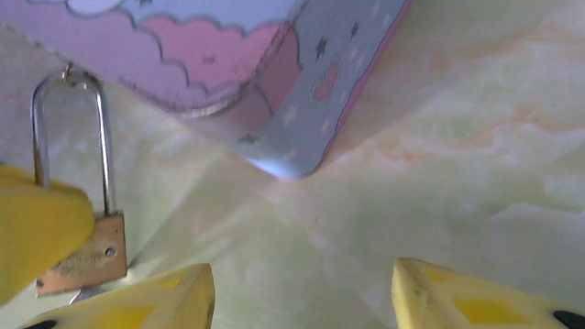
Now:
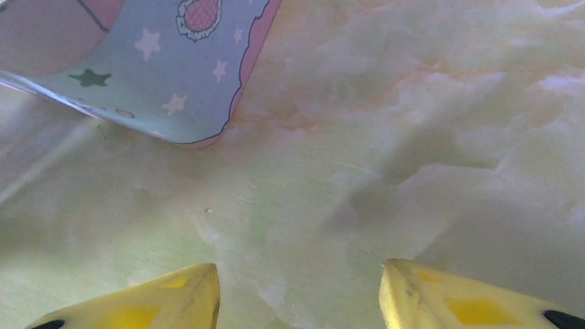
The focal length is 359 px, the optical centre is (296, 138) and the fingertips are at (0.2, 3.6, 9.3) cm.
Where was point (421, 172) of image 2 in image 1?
[510, 209]
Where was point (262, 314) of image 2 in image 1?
[363, 313]
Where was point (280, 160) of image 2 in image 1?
[383, 185]
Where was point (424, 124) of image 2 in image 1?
[516, 167]
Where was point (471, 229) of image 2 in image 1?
[555, 264]
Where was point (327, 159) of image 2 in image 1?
[426, 189]
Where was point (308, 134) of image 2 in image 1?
[409, 165]
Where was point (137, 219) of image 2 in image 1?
[256, 221]
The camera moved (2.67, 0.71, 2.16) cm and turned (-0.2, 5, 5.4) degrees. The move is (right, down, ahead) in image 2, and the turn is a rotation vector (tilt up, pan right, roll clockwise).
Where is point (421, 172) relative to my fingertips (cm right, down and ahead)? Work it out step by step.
Same point in image 1: (510, 209)
Lens distortion: small
With the camera's turn undone = (510, 209) rotated by (0.2, -5, -5.4) degrees = (475, 186)
Disparity in x = 475 - 421 = 54 px
Pixels from centre = 475 - 296 = 179 px
Depth = (focal length * move right - pixels from centre * move ahead) / disparity = (359 * 2.67 - 179 * 2.16) / 54 = (958.53 - 386.64) / 54 = 571.89 / 54 = 10.6 cm
Right of the camera = (x - centre x) * depth / focal length = (421 - 296) * 10.6 / 359 = 3.7 cm
Down from the camera = (y - centre y) * depth / focal length = (172 - 138) * 10.6 / 359 = 1.0 cm
From the fingertips = (right, down, depth) - fingertips = (3.7, 1.0, 10.6) - (0.2, 3.6, 9.3) = (3.5, -2.6, 1.3) cm
Between the fingers? no
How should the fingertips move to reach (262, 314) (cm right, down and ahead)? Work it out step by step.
Same point in image 1: (363, 313)
Lens distortion: small
With the camera's turn undone = (363, 313) rotated by (0.2, -5, -5.4) degrees = (347, 303)
Disparity in x = 347 - 262 = 85 px
Pixels from centre = 347 - 296 = 51 px
Depth = (focal length * move right - pixels from centre * move ahead) / disparity = (359 * 2.67 - 51 * 2.16) / 85 = (958.53 - 110.16) / 85 = 848.37 / 85 = 10.0 cm
Right of the camera = (x - centre x) * depth / focal length = (262 - 296) * 10.0 / 359 = -0.9 cm
Down from the camera = (y - centre y) * depth / focal length = (314 - 138) * 10.0 / 359 = 4.9 cm
From the fingertips = (right, down, depth) - fingertips = (-0.9, 4.9, 10.0) - (0.2, 3.6, 9.3) = (-1.1, 1.3, 0.7) cm
Between the fingers? maybe
